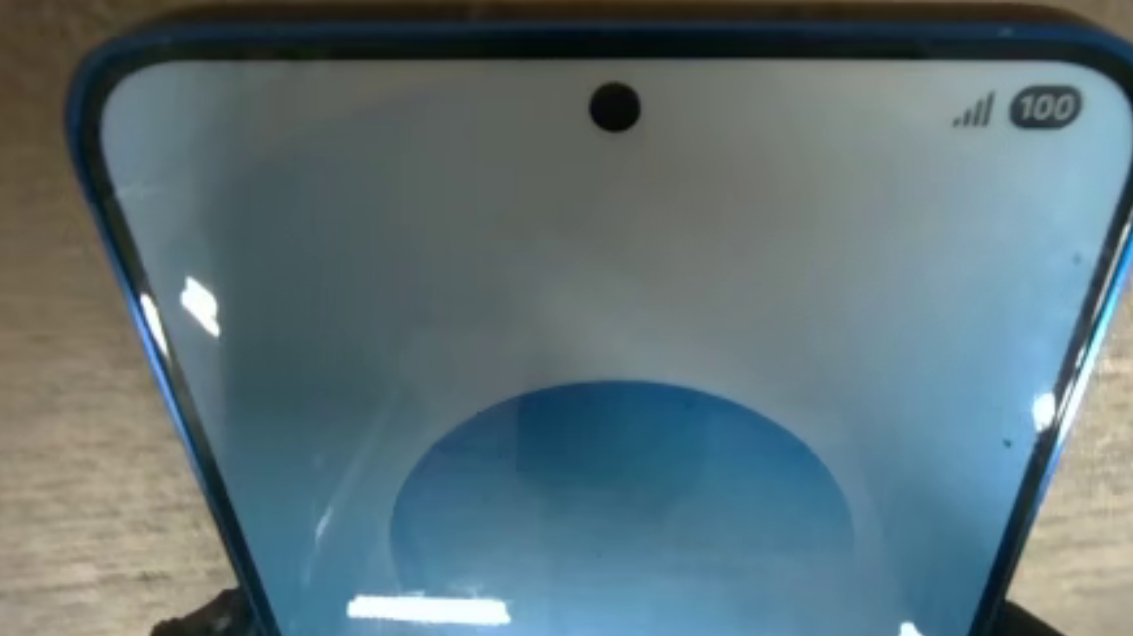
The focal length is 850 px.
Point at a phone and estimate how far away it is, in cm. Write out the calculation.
Location: (623, 295)
Edges: (172, 413), (1076, 406)
Span in the image = √((1076 − 172)² + (413 − 406)²) = 904 px
Actual span ≈ 7.8 cm
Depth = focal length × actual span / span in the image = 850 × 7.8 / 904 = 7.3 cm
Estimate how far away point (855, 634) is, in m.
0.09
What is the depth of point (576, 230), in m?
0.06
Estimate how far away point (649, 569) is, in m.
0.08
